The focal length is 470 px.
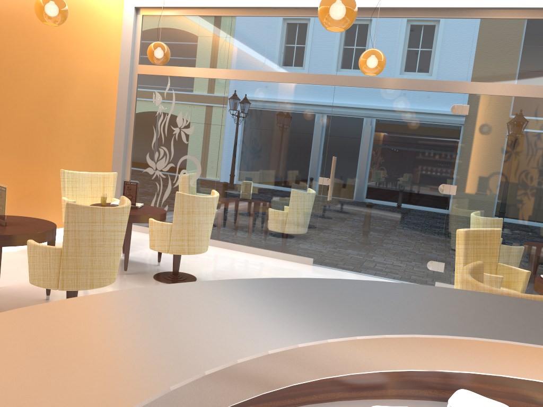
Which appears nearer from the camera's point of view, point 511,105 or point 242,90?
point 511,105

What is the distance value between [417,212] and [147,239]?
394cm

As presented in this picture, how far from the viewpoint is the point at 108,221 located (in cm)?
351

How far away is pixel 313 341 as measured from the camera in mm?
1107

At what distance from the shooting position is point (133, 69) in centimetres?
743

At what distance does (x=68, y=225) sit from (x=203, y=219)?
1.79 meters

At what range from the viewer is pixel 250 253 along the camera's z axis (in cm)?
694

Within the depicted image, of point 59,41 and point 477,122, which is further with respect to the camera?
point 59,41

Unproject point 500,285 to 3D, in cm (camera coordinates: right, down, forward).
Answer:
(199, 71, 409)

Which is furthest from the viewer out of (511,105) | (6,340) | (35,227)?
(511,105)

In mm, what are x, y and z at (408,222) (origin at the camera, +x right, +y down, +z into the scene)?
(1783, 253, 6139)

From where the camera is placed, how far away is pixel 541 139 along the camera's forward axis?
5549 millimetres

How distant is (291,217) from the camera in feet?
21.9

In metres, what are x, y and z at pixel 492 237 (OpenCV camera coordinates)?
(2.22, 0.34, 4.72)

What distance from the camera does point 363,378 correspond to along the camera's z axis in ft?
4.63

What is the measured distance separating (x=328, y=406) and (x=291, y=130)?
5490 mm

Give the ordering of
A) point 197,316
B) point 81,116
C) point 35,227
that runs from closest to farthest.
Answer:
1. point 197,316
2. point 35,227
3. point 81,116

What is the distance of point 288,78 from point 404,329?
5699mm

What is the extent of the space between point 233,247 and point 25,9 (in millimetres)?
4077

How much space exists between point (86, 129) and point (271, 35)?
3.03m

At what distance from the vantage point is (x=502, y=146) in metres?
5.70

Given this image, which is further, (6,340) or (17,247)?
(17,247)

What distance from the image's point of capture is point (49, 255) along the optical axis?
339cm
